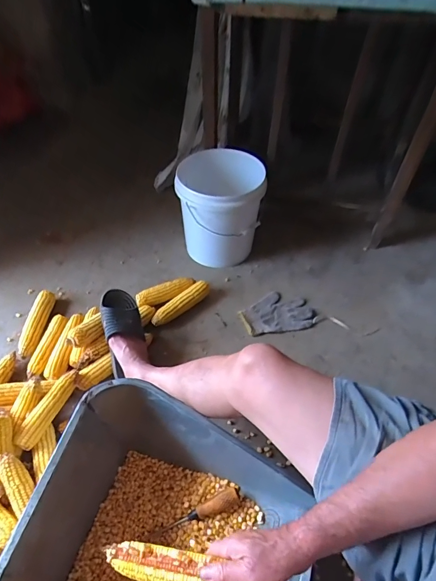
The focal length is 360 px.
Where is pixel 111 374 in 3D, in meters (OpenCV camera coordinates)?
(-0.287, 0.232, 0.935)

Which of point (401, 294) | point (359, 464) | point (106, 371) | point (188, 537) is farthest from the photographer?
point (401, 294)

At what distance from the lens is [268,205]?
1.430 metres

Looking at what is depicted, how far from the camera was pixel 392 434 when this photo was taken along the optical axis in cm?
43.0

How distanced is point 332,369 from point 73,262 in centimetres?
96.1

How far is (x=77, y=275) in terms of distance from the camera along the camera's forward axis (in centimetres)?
127.2

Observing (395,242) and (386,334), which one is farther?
(395,242)

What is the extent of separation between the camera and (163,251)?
137.8cm

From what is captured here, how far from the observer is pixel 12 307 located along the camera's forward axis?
1174 mm

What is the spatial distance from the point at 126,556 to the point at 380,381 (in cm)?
80.0

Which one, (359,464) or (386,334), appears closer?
(359,464)

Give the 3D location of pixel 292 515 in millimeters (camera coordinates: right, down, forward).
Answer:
(142, 429, 633)

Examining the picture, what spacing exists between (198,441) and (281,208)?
982mm

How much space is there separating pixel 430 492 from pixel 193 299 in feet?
2.793

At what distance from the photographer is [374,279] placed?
1239mm

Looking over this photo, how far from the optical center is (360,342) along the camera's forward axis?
1.050 meters

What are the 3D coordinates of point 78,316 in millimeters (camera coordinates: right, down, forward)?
(-426, 84, 1078)

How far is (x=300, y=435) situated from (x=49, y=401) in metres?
0.604

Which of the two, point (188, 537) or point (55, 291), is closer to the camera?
point (188, 537)

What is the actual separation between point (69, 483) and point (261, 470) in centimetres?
39.9

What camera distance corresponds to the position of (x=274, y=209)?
1.423 meters

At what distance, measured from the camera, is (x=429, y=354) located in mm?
1021

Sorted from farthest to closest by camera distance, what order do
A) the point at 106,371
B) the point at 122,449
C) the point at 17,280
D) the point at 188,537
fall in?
1. the point at 17,280
2. the point at 106,371
3. the point at 122,449
4. the point at 188,537
